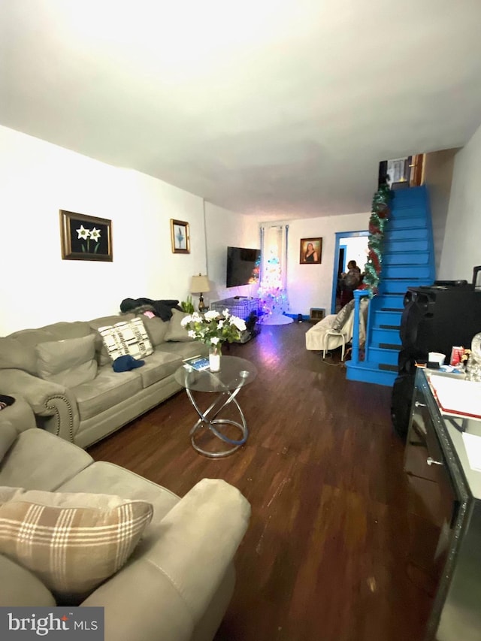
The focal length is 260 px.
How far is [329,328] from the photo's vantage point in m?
4.07

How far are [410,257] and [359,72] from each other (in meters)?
2.48

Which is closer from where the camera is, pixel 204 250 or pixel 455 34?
pixel 455 34

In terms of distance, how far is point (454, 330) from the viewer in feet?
5.85

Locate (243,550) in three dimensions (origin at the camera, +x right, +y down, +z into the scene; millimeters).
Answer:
(17, 1146, 1319)

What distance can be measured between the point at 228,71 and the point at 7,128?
6.58ft

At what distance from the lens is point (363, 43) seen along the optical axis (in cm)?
139

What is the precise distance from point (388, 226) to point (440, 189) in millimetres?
773

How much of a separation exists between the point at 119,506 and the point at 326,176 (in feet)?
12.9

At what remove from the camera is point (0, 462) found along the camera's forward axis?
48.6 inches

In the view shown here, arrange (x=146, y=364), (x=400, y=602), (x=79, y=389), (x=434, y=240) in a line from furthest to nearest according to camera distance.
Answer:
1. (x=434, y=240)
2. (x=146, y=364)
3. (x=79, y=389)
4. (x=400, y=602)

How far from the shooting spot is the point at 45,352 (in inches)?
81.8

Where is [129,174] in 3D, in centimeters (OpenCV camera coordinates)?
(-137, -181, 328)

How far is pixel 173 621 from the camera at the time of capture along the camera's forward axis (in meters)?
0.57

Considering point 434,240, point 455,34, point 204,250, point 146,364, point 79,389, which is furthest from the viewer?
point 204,250

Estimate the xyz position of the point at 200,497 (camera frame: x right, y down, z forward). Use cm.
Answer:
(-13, 58, 88)

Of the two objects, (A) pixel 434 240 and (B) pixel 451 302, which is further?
(A) pixel 434 240

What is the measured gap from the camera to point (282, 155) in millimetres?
2783

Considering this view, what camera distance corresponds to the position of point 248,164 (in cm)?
304

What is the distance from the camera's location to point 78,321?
289cm

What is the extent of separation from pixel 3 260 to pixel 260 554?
9.51 ft

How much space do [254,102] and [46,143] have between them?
2.04 meters

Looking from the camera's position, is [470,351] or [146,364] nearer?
[470,351]
